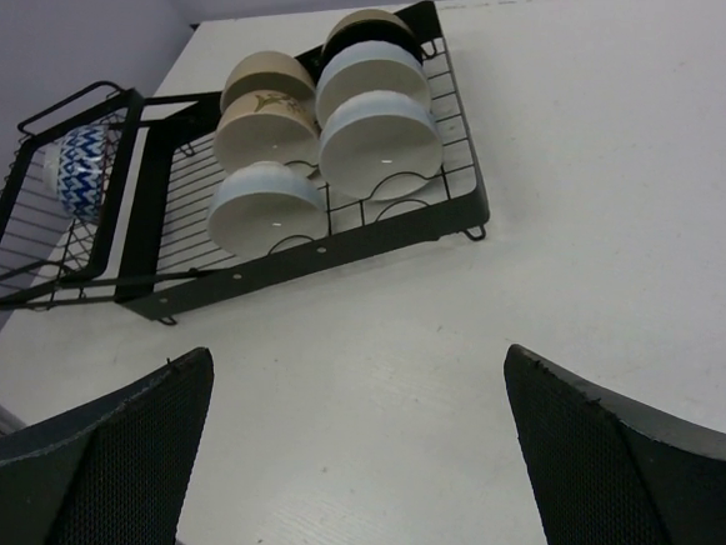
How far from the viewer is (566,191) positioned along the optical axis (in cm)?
43.8

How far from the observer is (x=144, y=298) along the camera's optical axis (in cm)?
51.0

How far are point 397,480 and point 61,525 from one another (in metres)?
0.343

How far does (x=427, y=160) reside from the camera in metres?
0.466

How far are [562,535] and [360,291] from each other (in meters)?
0.377

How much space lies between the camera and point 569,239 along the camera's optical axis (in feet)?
1.367

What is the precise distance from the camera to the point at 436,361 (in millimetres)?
416

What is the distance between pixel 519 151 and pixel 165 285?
1.354ft

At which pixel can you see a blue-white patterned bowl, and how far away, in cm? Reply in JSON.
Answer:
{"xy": [79, 168], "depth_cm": 50.5}

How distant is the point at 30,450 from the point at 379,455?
1.162ft

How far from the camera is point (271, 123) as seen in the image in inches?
20.29

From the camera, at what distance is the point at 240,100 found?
1.657ft

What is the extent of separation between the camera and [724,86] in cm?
42.2

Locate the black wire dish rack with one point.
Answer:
[329,258]

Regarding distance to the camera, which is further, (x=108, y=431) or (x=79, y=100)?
(x=79, y=100)

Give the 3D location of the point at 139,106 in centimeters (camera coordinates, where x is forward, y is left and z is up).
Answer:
(58.6, 26.6, 19.7)

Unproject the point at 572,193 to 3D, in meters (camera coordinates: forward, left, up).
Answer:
(0.435, -0.186, 0.070)

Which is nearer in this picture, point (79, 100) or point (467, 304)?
point (467, 304)

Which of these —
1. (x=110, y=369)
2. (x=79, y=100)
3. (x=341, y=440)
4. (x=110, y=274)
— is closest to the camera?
(x=341, y=440)
